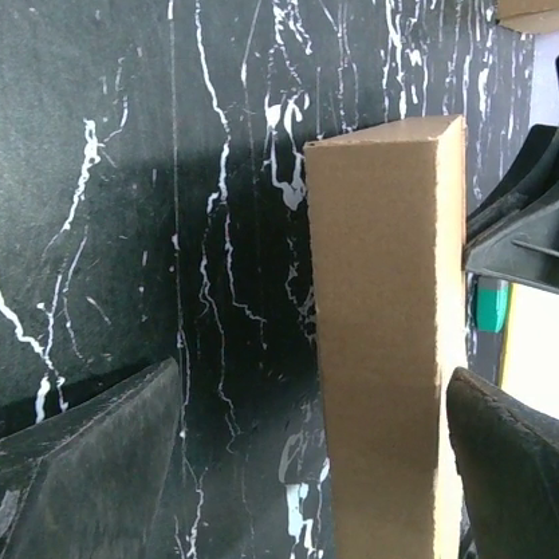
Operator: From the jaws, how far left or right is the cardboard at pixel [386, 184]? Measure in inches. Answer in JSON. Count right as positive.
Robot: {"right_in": 0.7}
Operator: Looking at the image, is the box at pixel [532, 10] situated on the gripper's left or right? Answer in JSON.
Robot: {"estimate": "right"}
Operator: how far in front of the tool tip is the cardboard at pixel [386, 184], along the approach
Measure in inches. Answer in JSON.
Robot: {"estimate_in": 0.8}
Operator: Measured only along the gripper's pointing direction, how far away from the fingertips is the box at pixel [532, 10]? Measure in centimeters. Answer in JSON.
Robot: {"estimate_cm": 39.4}
